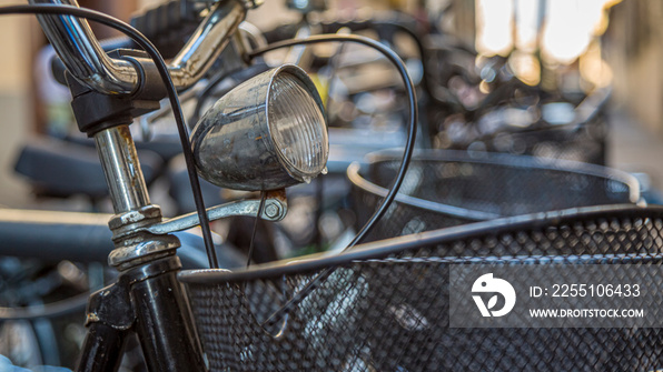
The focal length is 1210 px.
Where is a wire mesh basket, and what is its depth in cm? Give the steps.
Location: (478, 189)
Opposite edges: (352, 193), (636, 182)
Size in the image = √((636 − 352)² + (193 − 182)²) = 284 px
True size ≈ 32.4 cm
Depth = focal length × true size ÷ size in the image = 1210 × 32.4 ÷ 284 = 138.0 cm
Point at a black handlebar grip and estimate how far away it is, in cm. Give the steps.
Location: (169, 24)
Opposite edges: (144, 34), (204, 7)
Size in the image = √((204 − 144)² + (34 − 7)²) = 66 px
True size ≈ 5.4 cm
Depth = focal length × true size ÷ size in the image = 1210 × 5.4 ÷ 66 = 99.0 cm
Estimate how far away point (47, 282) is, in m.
1.809
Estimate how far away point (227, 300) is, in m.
0.742
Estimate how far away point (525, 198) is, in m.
1.389
